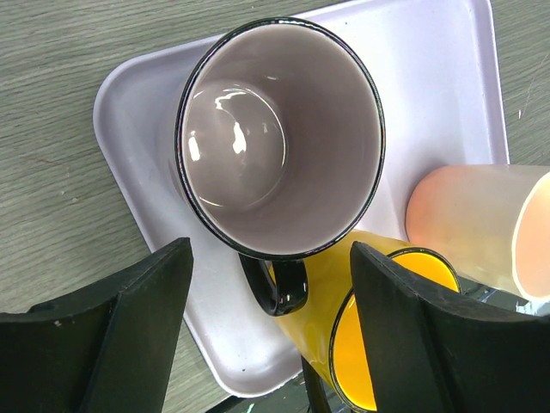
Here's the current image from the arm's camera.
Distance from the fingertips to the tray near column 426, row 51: 21.3cm.
